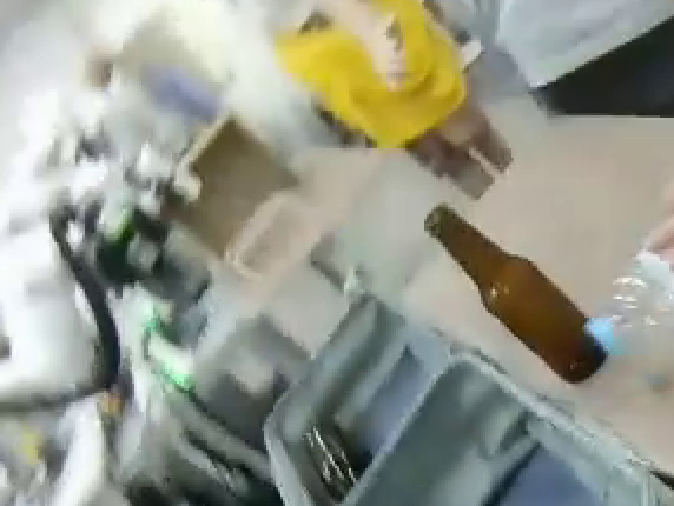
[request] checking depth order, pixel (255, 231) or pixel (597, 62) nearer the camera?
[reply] pixel (597, 62)
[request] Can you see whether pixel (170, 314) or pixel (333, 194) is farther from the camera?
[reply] pixel (170, 314)
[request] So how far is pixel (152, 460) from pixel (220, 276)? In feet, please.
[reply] 2.1 feet
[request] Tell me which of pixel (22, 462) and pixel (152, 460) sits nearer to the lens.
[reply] pixel (152, 460)
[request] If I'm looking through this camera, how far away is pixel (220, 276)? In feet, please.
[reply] 8.7 feet
